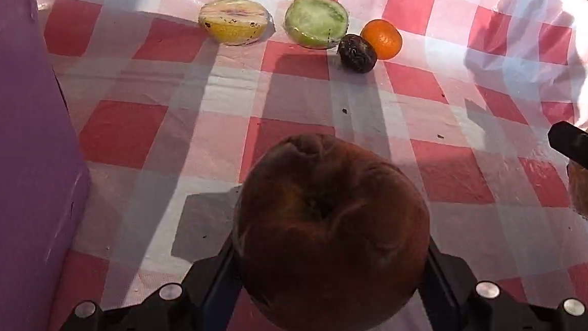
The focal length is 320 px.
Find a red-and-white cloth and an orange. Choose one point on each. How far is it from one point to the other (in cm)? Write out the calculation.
Red-and-white cloth: pixel (503, 54), depth ~ 33.9 cm
Orange: pixel (384, 38), depth ~ 28.2 cm
Gap across the image ~ 16.7 cm
Depth gap = 33.9 - 28.2 = 5.7 cm
Distance = sqrt(gap across the image**2 + depth gap**2) = sqrt(16.7**2 + 5.7**2) = 17.6 cm
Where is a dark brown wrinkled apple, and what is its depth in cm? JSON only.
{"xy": [330, 227], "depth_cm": 7.8}
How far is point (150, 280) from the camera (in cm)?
11.3
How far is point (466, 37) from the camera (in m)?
0.334
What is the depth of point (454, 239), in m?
0.169
